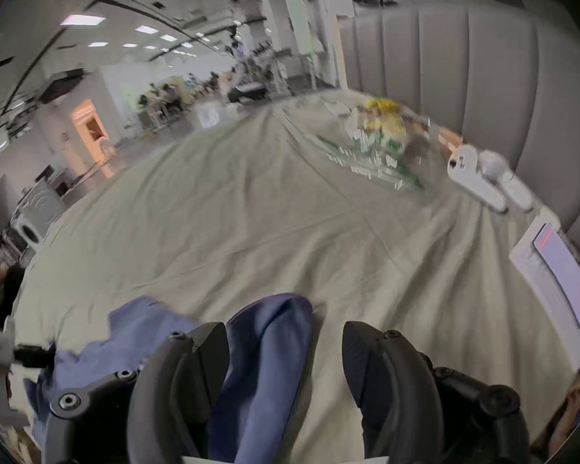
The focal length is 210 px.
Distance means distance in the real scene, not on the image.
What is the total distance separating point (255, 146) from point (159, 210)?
9.97 inches

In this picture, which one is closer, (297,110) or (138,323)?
(138,323)

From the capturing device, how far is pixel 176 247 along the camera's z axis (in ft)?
0.905

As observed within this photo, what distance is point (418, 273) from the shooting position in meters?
0.183

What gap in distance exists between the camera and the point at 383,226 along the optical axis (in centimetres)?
23.2

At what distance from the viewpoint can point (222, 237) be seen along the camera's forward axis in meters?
0.270

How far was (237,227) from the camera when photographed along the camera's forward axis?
278 mm

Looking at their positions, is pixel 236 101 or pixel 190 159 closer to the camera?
pixel 190 159

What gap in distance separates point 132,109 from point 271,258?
712.8cm

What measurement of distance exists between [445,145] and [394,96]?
0.313m

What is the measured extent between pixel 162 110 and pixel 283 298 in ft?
21.004

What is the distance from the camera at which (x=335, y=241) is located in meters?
0.232

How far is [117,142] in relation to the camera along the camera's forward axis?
4.433 meters

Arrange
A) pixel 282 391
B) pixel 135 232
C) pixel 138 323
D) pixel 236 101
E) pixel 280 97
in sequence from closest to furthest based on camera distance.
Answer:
pixel 282 391, pixel 138 323, pixel 135 232, pixel 236 101, pixel 280 97

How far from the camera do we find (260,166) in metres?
0.378

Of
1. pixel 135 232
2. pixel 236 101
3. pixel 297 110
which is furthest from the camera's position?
pixel 236 101

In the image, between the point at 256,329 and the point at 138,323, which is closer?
the point at 256,329

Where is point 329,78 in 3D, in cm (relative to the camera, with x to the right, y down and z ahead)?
(71.6, -275.1, 300.3)

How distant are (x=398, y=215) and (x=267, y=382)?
23.3 centimetres

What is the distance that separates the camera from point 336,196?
282mm

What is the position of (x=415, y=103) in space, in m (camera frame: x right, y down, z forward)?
(0.360, -0.368, 0.443)

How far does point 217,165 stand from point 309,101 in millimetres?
459

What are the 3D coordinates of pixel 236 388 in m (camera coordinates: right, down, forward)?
(-0.045, 0.134, 0.139)
